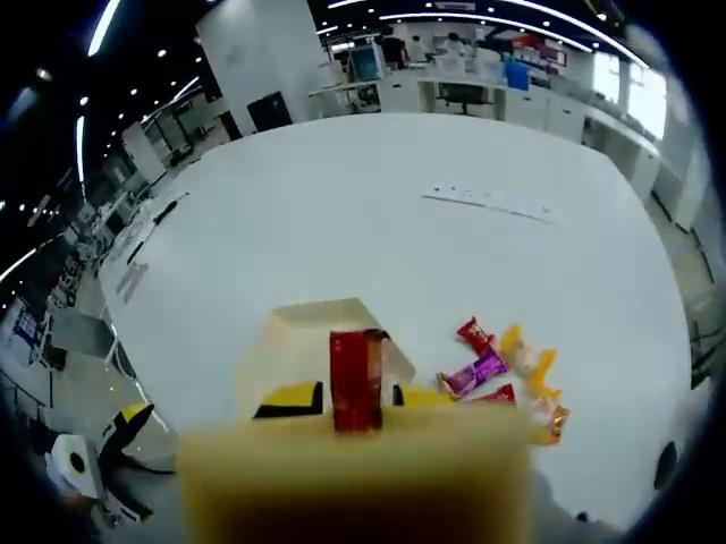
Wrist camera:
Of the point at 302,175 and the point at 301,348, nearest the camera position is the point at 301,348.
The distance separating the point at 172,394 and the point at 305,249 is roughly 0.353 m.
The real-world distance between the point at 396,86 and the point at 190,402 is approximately 2.384 m.
